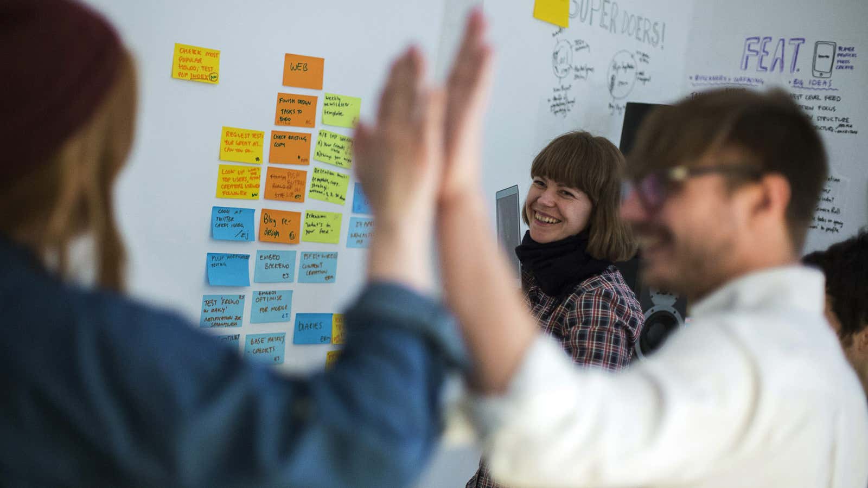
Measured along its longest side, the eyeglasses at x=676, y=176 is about 0.14 meters.
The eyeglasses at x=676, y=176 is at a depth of 1.22 meters.
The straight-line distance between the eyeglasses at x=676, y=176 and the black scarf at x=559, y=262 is 1.02 meters.
